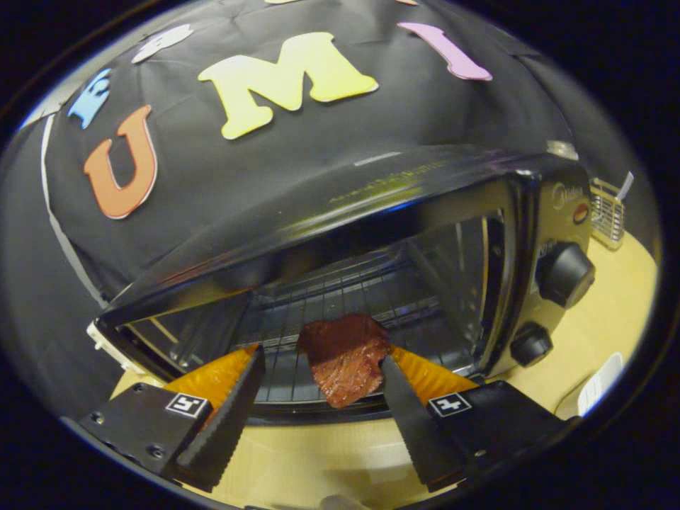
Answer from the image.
- Does point column 161, row 171 lie beyond 30 cm of the camera? (Y/N)
- Y
- What depth would a depth sensor at the camera report for point column 139, row 332?
- 10.7 cm
- Tell me the distance between point column 409, row 419 and point column 326, row 249.
- 9.2 cm
